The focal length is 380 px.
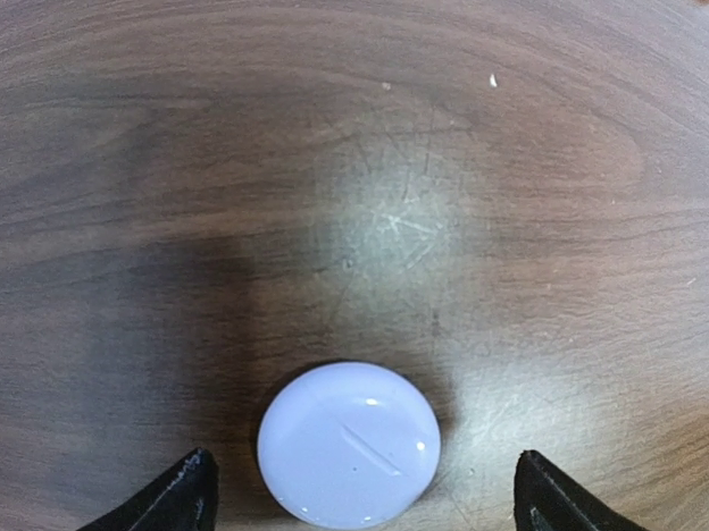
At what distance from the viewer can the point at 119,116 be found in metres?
0.099

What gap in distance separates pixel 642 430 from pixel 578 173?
0.116 meters

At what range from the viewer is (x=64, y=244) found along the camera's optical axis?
9.6cm

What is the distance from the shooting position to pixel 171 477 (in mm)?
73

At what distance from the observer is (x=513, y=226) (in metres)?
0.115

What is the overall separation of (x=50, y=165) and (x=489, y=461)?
0.177m

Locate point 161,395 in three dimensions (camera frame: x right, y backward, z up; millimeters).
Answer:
(-57, -99, -38)

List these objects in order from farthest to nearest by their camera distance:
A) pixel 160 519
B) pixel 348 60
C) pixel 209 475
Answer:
pixel 348 60, pixel 209 475, pixel 160 519

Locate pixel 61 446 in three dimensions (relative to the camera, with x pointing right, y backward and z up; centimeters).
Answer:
(-9.9, -9.3, -6.0)

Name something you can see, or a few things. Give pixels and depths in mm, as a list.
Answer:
- round pale case (350,446): 87 mm

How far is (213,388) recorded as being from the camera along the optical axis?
0.333 feet

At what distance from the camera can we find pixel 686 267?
0.129m

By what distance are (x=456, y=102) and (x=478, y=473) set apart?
12.4 centimetres

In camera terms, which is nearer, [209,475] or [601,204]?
[209,475]

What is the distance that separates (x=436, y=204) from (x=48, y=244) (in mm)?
123

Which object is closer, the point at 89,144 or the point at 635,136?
the point at 89,144

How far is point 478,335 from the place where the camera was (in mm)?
113

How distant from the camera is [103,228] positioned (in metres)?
0.098
